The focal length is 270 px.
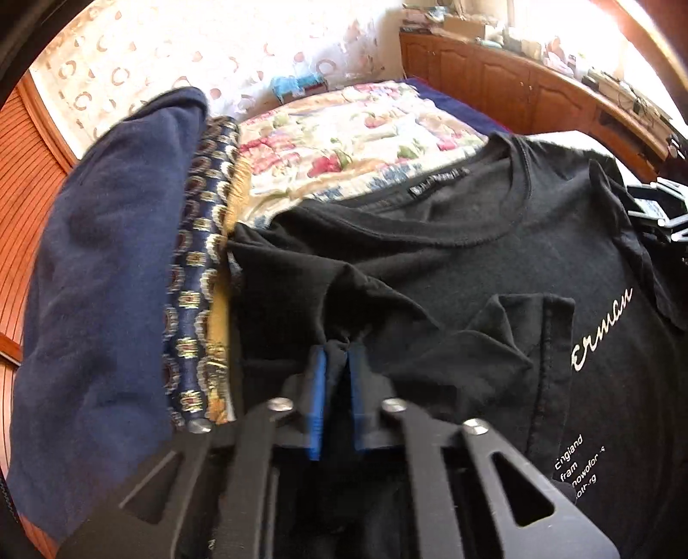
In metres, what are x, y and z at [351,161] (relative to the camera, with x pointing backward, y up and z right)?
(-0.627, 0.331, 0.036)

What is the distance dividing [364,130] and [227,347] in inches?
33.28

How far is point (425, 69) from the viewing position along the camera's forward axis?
1326 mm

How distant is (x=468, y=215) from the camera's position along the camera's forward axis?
158 mm

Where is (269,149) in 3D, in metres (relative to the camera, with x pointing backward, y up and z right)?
(-0.778, 0.467, -0.227)

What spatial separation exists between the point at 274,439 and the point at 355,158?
0.69m

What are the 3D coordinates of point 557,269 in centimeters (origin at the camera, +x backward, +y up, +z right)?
(-12.8, 1.3, 14.3)

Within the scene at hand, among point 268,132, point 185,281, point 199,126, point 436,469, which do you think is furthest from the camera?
point 268,132

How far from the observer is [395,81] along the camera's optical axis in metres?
1.01

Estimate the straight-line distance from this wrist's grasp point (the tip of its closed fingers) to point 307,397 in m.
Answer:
0.05

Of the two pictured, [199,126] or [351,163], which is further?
[351,163]

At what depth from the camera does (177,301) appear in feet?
0.29

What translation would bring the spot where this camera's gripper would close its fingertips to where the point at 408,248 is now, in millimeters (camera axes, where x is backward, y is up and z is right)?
(-18, 59, 41)

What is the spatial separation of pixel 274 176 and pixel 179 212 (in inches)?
25.13

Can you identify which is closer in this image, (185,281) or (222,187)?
(185,281)

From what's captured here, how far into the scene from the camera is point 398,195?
173mm

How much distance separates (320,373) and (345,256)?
0.08 metres

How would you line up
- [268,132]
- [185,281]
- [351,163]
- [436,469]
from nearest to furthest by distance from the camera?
[436,469], [185,281], [351,163], [268,132]

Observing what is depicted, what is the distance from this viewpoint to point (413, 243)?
0.15m

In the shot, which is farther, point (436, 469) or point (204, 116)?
point (204, 116)

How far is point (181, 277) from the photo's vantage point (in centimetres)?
9.6

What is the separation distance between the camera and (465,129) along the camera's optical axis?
69.0 cm

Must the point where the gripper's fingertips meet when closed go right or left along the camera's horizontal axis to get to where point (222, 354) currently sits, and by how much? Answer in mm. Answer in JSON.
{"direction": "left", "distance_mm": 52}

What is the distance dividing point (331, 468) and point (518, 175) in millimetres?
244

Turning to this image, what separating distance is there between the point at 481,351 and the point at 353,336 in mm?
66

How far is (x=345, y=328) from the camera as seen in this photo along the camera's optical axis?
0.453ft

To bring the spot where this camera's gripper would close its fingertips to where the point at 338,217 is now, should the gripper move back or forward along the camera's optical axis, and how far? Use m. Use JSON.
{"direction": "forward", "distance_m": 0.029}
